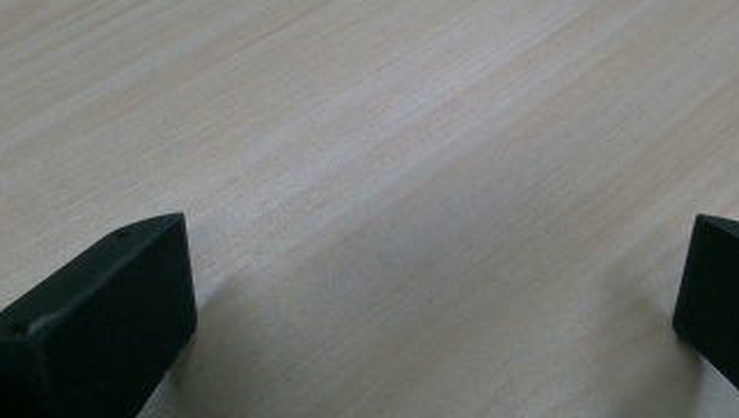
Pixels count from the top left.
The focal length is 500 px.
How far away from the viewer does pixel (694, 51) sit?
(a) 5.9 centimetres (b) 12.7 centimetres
(b) 12.7 centimetres
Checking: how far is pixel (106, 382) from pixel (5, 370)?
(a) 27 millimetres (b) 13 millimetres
(b) 13 millimetres
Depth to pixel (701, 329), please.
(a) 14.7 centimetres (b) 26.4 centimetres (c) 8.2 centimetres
(c) 8.2 centimetres
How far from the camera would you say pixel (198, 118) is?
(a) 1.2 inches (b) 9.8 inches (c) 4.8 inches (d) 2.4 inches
(c) 4.8 inches
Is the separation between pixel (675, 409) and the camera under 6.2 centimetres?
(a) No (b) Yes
(a) No
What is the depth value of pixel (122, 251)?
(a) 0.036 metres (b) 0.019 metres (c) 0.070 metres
(c) 0.070 metres
